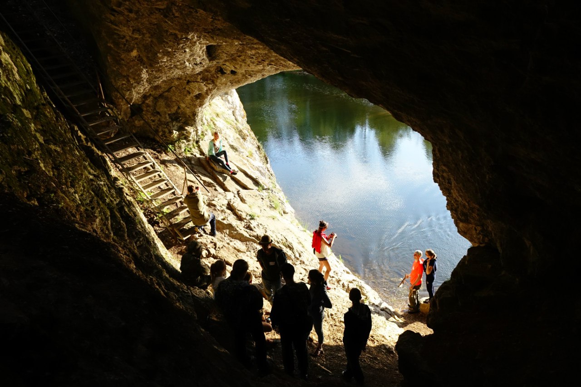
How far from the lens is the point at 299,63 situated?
205 inches

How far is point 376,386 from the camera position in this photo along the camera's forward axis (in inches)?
188

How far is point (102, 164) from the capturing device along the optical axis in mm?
7293

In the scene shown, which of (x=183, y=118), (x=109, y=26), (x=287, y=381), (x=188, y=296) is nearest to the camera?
(x=287, y=381)

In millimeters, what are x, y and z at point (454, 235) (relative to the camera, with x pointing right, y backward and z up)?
(5965, -13508, -1535)

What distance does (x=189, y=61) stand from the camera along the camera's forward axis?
8.34 meters

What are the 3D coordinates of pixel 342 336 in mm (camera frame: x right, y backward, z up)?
(873, -6297, -2431)

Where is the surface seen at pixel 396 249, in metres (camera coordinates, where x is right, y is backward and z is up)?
(3.67, -12.86, -1.95)

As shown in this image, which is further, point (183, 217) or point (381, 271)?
point (381, 271)

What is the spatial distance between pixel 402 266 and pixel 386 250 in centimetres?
101

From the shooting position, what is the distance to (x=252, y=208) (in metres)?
10.3

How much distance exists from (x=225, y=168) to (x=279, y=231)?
2.73 meters

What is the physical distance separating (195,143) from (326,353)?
26.0 feet

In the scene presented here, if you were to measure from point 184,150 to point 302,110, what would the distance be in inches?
616

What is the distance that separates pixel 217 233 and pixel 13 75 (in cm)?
465

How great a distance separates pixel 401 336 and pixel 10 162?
17.2 ft

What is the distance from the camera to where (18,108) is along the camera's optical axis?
4980 mm

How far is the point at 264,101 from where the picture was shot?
89.2 feet

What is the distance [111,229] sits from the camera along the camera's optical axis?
5039mm

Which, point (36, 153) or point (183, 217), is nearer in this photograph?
point (36, 153)

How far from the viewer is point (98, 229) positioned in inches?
183

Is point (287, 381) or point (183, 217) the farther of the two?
point (183, 217)

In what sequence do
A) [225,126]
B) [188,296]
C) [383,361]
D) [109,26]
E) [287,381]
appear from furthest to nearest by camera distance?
[225,126], [109,26], [383,361], [188,296], [287,381]
